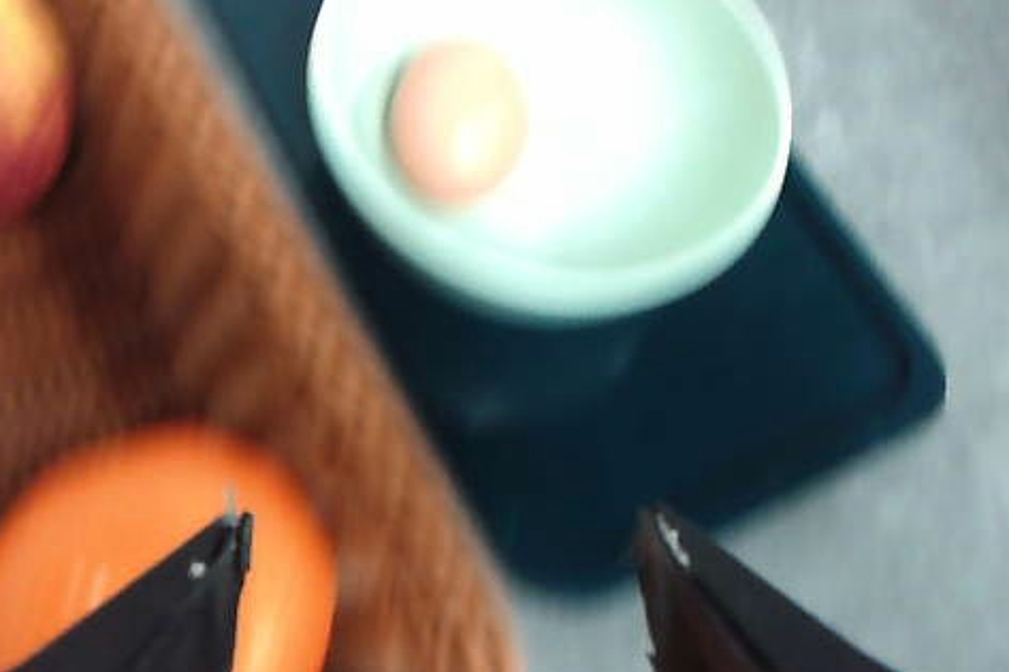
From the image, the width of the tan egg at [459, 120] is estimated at 4.4 cm.
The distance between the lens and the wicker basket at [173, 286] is 26.3 cm.
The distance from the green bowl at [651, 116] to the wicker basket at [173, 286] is 16.5 cm.
